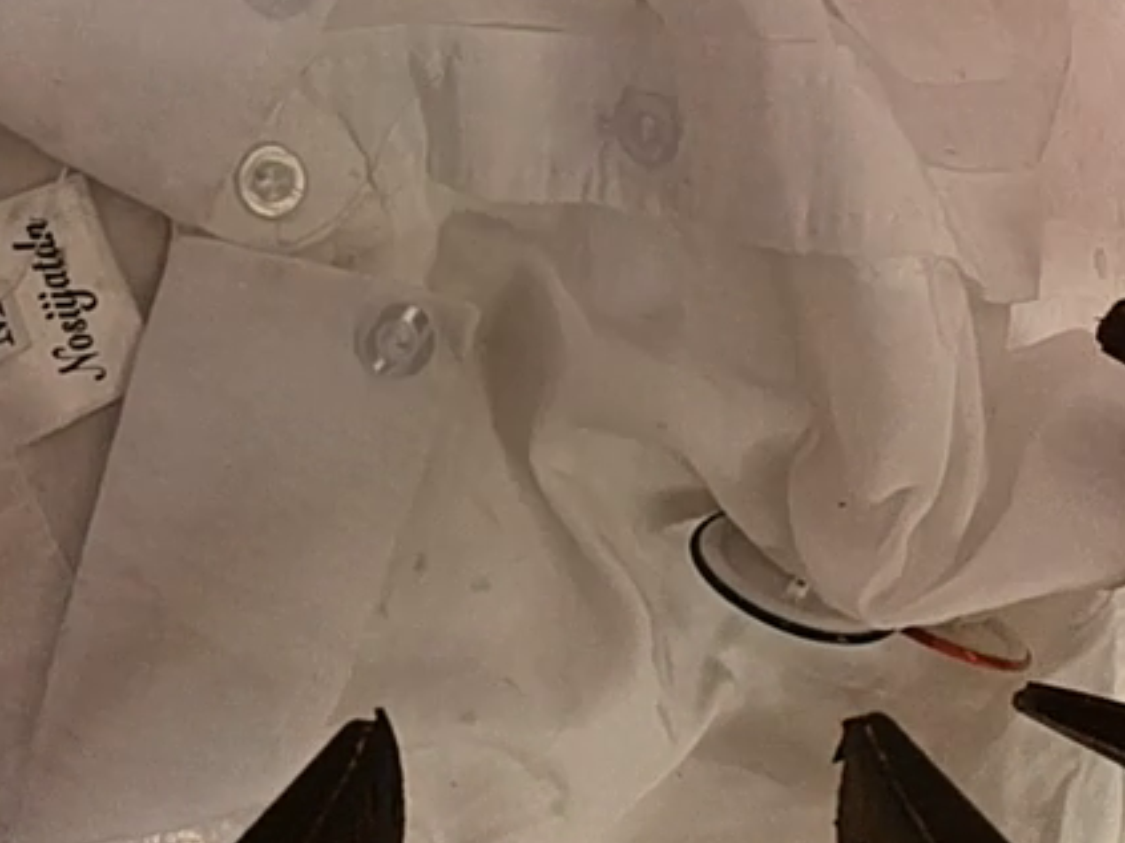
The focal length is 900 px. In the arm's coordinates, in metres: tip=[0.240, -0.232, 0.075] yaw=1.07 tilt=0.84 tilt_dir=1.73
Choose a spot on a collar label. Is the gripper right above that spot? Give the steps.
Collar label: at (41, 307)
Spot straight below the gripper: (383, 635)
Gap right in the picture ≈ -0.051 m
Gap up in the picture ≈ 0.054 m
Picture right, in the arm's axes = (cos(yaw), sin(yaw)) = (cos(1.07), sin(1.07)) = (0.480, 0.877)
Picture up, in the arm's axes = (-sin(yaw), cos(yaw)) = (-0.877, 0.480)
Move = gap right × picture right + gap up × picture up = -0.051 × (0.480, 0.877) + 0.054 × (-0.877, 0.480) = (-0.072, -0.019) m
Target = tip + move = (0.240, -0.232) + (-0.072, -0.019) = (0.168, -0.251) m
Distance to move = √((-0.072)² + (-0.019)²) = 0.074 m
Lined up (within 0.02 m)? 0.074 ≥ 0.02, so no
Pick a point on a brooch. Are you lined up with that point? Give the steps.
Brooch: at (769, 607)
Spot straight below the gripper: (383, 635)
Gap right in the picture ≈ 0.061 m
Gap up in the picture ≈ -0.001 m
Picture right, in the arm's axes = (cos(yaw), sin(yaw)) = (cos(1.07), sin(1.07)) = (0.480, 0.877)
Picture up, in the arm's axes = (-sin(yaw), cos(yaw)) = (-0.877, 0.480)
Move = gap right × picture right + gap up × picture up = 0.061 × (0.480, 0.877) + (-0.001) × (-0.877, 0.480) = (0.030, 0.053) m
Target = tip + move = (0.240, -0.232) + (0.030, 0.053) = (0.270, -0.179) m
Distance to move = √(0.030² + 0.053²) = 0.061 m
Lined up (within 0.02 m)? 0.061 ≥ 0.02, so no
